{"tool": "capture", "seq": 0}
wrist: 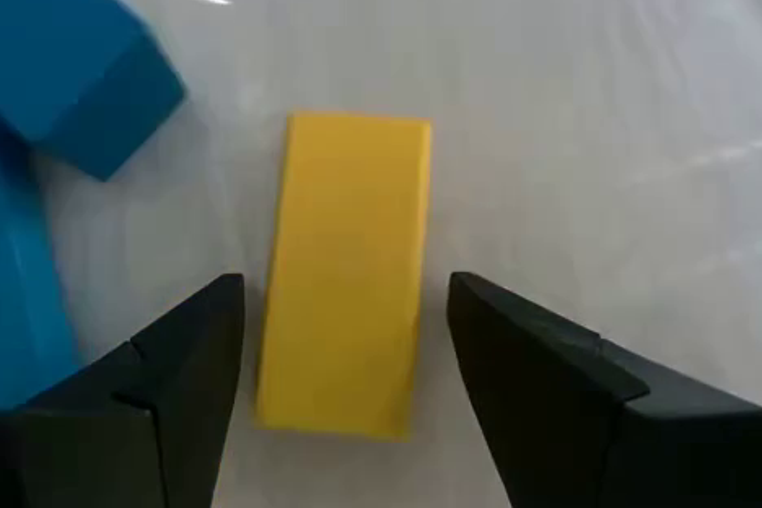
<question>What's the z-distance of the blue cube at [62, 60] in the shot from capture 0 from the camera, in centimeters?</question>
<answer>9.1 centimeters from the camera.</answer>
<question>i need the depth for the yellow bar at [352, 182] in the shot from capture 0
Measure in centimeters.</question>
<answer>Around 10.6 centimeters.</answer>
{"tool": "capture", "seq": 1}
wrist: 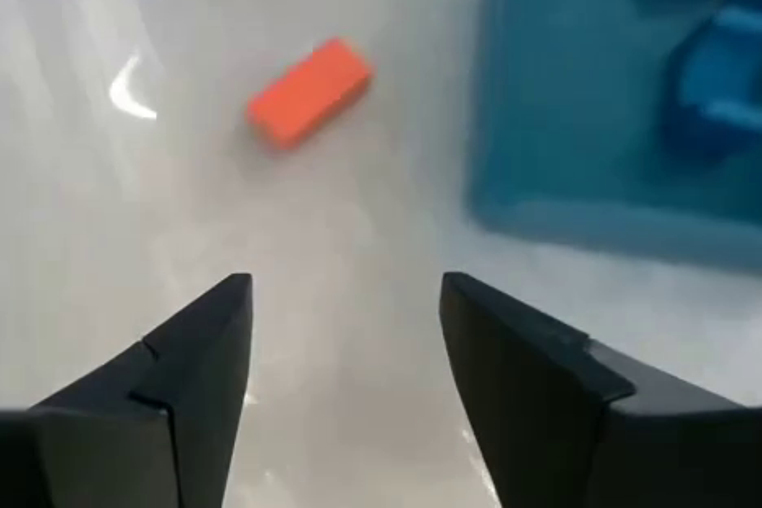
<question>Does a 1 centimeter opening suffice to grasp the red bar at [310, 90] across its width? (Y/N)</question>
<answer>N</answer>
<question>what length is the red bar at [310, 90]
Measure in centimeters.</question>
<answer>Around 6.1 centimeters, longest side.</answer>
